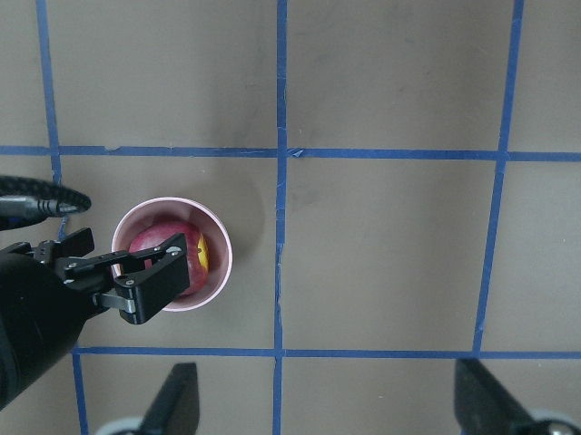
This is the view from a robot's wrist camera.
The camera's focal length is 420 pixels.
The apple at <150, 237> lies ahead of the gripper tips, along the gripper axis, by 254 millimeters.
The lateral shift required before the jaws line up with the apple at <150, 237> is 153 millimeters left.
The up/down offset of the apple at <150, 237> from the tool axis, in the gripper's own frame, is 13 millimeters up.
